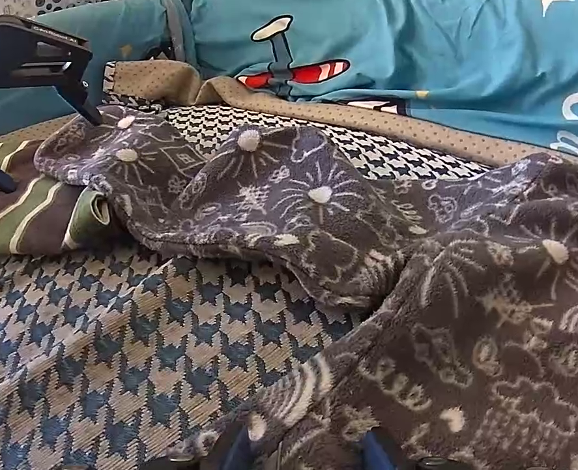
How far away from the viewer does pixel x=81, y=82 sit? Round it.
Roughly 0.32 meters from the viewpoint.
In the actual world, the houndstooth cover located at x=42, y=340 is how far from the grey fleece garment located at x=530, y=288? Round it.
0.24 meters
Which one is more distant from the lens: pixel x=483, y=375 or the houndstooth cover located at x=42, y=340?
The houndstooth cover located at x=42, y=340 is the farther one.
